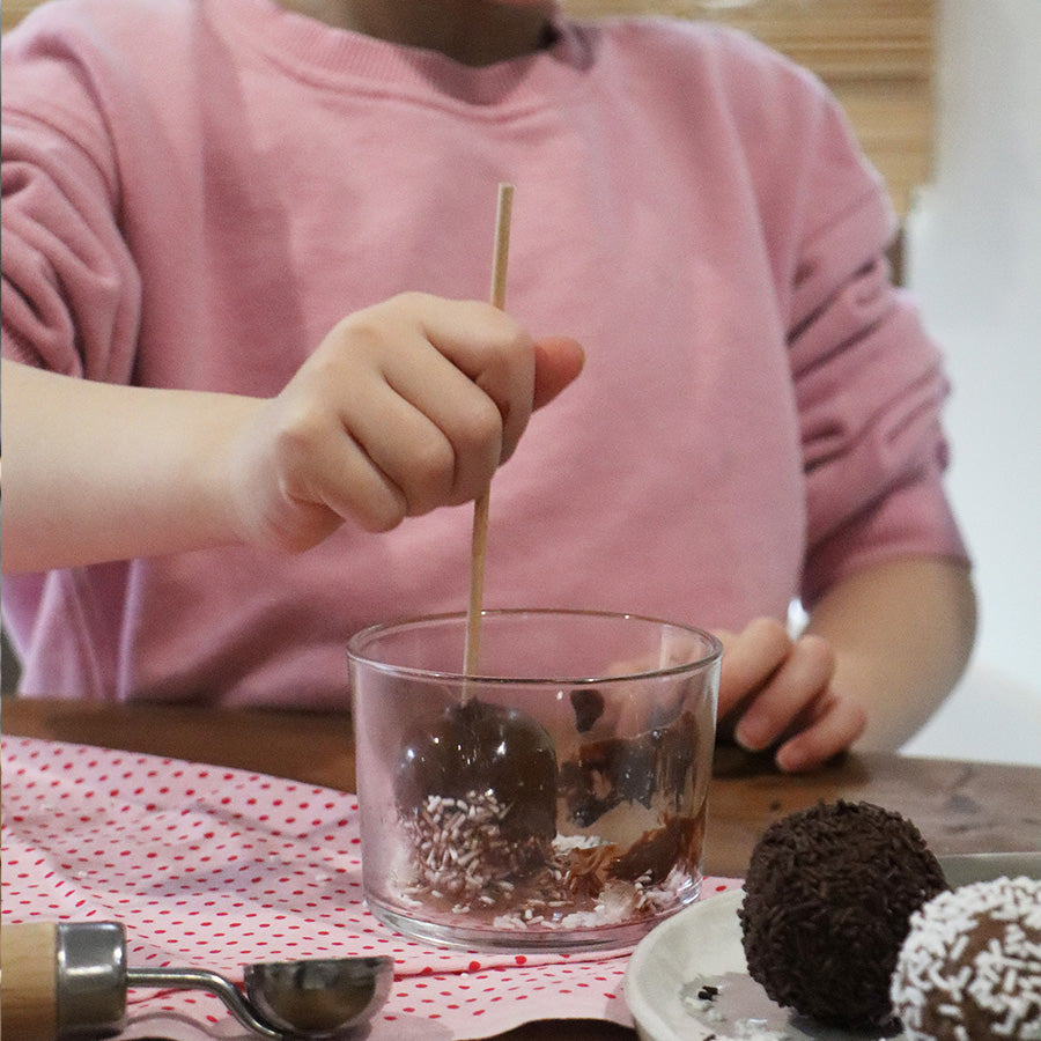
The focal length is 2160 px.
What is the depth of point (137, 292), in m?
0.755
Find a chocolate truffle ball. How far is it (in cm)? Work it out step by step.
Pixel: (834, 908)
Endpoints: (804, 1014), (864, 804)
Span in the image = sqrt((864 - 804)**2 + (1014 - 804)**2) = 218 px
Real span ~ 4.6 cm
Distance from the camera = focal length * real span / span in the image = 2160 * 4.6 / 218 = 45.6 cm
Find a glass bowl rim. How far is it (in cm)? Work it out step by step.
Pixel: (531, 680)
Endpoints: (347, 645), (722, 649)
Span in the image = sqrt((722 - 347)**2 + (649 - 645)**2) = 375 px
Real span ~ 8.9 cm
Distance from the camera = focal length * real span / span in the image = 2160 * 8.9 / 375 = 51.3 cm
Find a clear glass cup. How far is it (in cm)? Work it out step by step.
Pixel: (532, 776)
Endpoints: (362, 807), (713, 742)
Span in the image = sqrt((713 - 362)**2 + (807 - 742)**2) = 357 px
Real span ~ 8.3 cm
Distance from the camera = focal length * real span / span in the image = 2160 * 8.3 / 357 = 50.2 cm
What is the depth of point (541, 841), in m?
0.492
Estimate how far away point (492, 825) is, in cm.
48.8
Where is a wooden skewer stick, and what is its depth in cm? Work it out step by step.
Pixel: (484, 496)
Endpoints: (463, 698), (508, 184)
Span in the image = sqrt((508 - 463)**2 + (698 - 184)**2) = 516 px
Real span ~ 12.7 cm
Distance from the camera = focal length * real span / span in the image = 2160 * 12.7 / 516 = 53.2 cm
